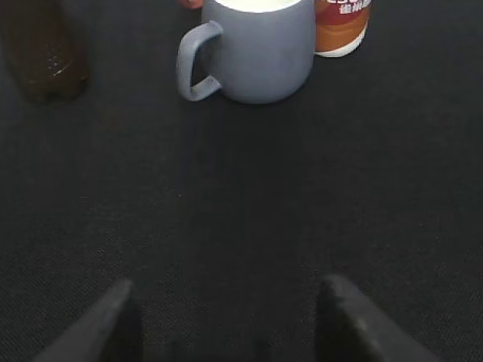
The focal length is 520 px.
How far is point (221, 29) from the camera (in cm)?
34.4
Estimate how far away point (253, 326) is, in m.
0.283
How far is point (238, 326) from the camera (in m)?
0.283
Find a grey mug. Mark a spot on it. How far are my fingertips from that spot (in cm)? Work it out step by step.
Where the fingertips would meet: pixel (230, 318), depth ≈ 12.1 cm
Grey mug: pixel (254, 38), depth ≈ 34.2 cm
Forward = object depth - fingertip depth = 34.2 - 12.1 = 22.1 cm
Right of the fingertips ≈ 1.4 cm
Down from the fingertips ≈ -13.8 cm
Total distance = sqrt(forward^2 + right^2 + down^2) = sqrt(22.1^2 + 1.4^2 + (-13.8)^2) = 26.1 cm
